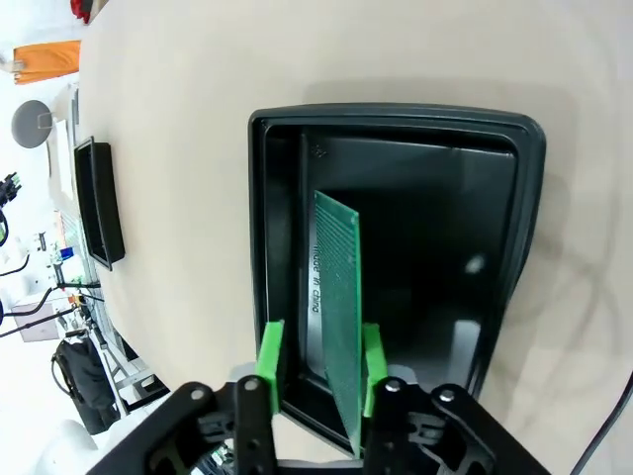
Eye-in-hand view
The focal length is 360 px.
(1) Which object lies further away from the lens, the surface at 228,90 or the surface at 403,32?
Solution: The surface at 228,90
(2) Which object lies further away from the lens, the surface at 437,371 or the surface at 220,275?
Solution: The surface at 220,275
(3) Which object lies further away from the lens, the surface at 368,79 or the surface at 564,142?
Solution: The surface at 368,79
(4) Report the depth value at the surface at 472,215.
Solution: 14.0 centimeters
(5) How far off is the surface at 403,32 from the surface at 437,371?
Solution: 16.8 centimeters
